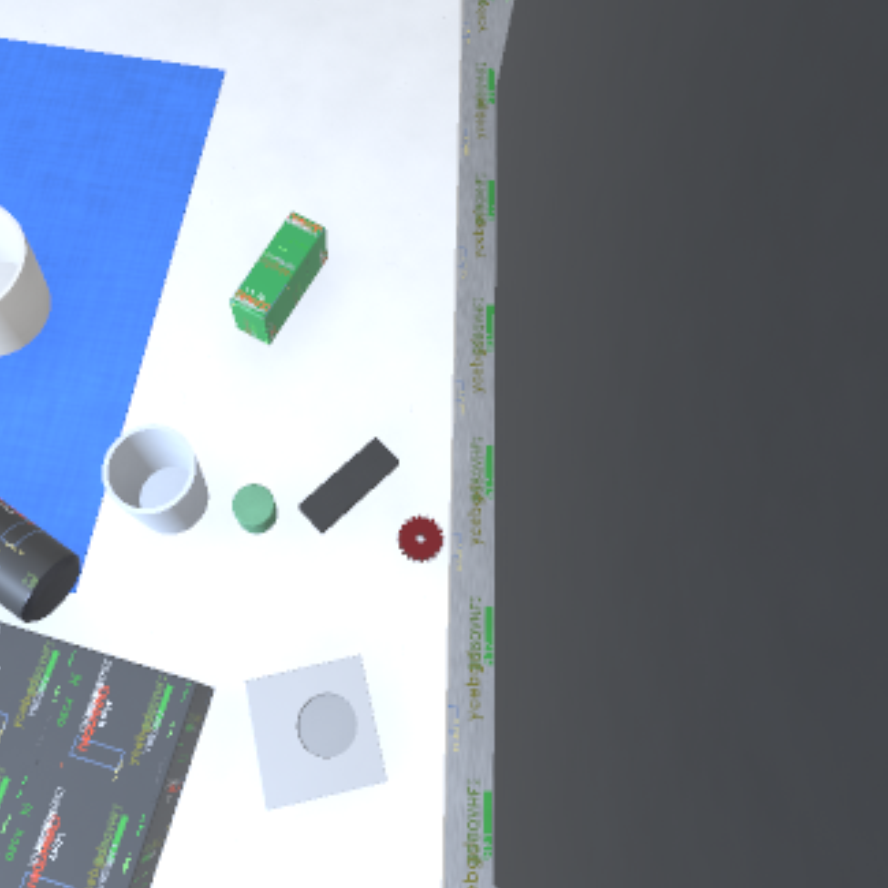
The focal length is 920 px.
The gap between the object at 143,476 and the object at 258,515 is 2.1 cm.
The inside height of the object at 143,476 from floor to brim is 7.5 cm.
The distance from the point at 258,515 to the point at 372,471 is 8.8 cm.
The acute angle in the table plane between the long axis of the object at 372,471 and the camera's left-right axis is 44°.
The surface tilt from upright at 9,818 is 90°.
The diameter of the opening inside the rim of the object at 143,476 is 5.3 cm.
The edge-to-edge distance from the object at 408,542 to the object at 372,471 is 3.4 cm.
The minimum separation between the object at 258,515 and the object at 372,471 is 1.5 cm.
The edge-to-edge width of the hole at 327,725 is 3.6 cm.
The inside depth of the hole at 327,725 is 1.6 cm.
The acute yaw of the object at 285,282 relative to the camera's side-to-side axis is 62°.
